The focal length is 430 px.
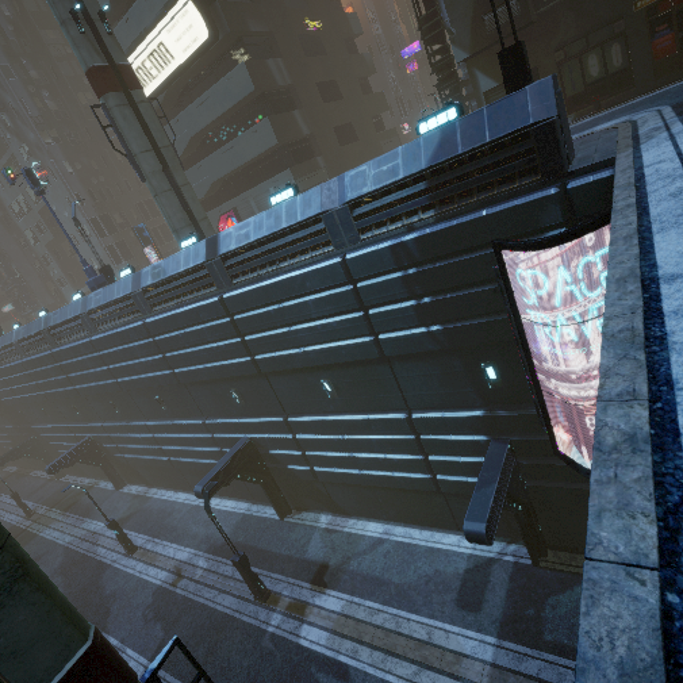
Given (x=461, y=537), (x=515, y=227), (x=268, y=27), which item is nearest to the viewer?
(x=515, y=227)

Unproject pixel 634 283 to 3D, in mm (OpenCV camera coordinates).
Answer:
(2735, -541, 4281)

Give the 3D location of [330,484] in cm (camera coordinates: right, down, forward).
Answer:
(-57, 669, 2003)

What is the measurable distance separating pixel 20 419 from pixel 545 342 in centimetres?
4526

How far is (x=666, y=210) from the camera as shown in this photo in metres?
5.71

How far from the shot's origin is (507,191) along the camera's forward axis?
35.8 ft

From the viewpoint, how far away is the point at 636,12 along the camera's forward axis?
1723 centimetres

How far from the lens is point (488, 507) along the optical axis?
38.4ft

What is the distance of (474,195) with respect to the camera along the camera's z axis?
11227 millimetres

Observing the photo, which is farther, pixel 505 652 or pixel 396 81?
pixel 396 81

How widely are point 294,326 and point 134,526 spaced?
20.5 metres

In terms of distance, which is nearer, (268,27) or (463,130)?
(463,130)

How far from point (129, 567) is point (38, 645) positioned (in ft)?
73.0

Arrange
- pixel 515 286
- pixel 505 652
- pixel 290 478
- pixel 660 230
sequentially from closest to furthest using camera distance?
pixel 660 230 → pixel 515 286 → pixel 505 652 → pixel 290 478

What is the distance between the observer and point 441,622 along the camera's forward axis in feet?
47.6

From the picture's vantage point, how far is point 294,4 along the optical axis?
95.2 feet

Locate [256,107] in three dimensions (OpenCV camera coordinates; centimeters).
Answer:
(-527, -1418, 2624)

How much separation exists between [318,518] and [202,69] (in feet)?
89.4

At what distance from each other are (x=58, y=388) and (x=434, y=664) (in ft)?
96.8

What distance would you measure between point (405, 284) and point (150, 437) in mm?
20879

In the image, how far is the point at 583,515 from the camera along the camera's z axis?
14283 mm

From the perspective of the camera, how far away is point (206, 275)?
1750 cm

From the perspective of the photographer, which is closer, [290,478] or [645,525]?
[645,525]
